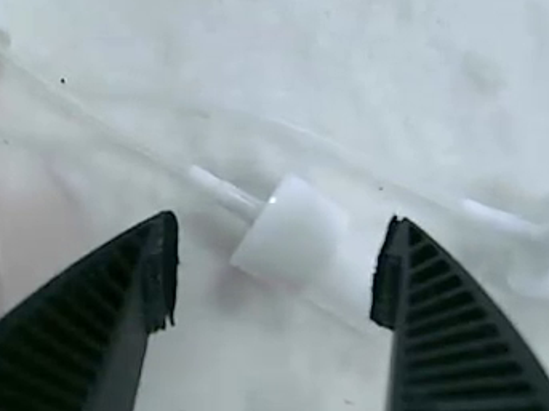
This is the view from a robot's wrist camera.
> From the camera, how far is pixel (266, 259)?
152 mm.
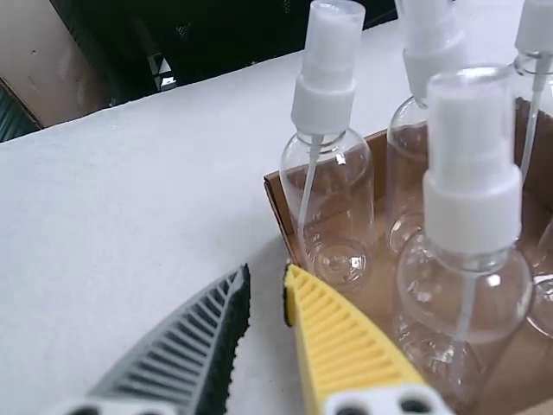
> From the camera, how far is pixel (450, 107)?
86 mm.
